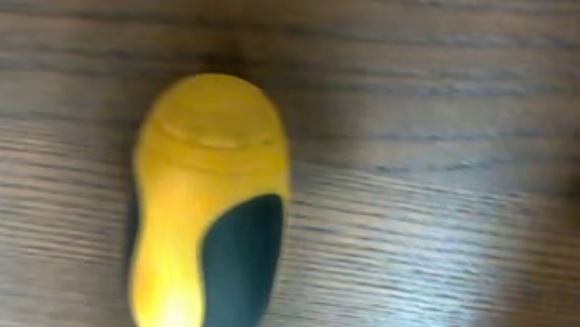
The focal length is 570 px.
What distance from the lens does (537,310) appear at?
141 millimetres

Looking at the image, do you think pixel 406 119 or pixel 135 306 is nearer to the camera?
pixel 135 306

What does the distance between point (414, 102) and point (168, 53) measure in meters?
0.050

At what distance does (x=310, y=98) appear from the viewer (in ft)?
0.385

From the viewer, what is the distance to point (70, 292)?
0.127m

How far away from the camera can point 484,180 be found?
128 mm

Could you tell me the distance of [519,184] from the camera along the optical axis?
0.423 feet

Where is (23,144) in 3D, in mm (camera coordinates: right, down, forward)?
(-56, -4, 113)

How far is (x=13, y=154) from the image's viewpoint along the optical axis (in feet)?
0.373

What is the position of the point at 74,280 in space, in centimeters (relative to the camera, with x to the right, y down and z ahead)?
(-5.0, 2.7, 12.6)

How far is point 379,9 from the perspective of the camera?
4.44 inches

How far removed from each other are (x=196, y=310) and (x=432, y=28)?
7.0 cm

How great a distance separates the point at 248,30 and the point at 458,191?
5.6 cm

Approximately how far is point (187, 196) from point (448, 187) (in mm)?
63

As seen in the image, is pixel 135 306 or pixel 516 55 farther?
pixel 516 55

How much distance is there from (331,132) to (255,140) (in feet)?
0.108

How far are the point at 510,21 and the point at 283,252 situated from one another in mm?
65

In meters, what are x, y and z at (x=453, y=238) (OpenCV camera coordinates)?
(0.035, 0.017, 0.132)

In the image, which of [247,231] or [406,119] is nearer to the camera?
[247,231]

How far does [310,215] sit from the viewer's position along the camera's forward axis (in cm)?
12.6

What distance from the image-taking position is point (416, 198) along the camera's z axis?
0.418 feet
